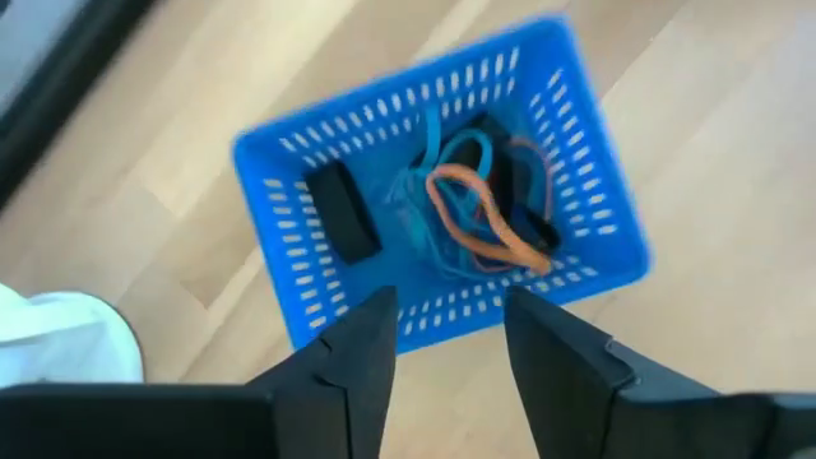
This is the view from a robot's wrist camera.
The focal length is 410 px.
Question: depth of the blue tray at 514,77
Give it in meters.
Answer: 0.200 m.

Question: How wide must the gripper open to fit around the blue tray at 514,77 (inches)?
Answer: 5.9 in.

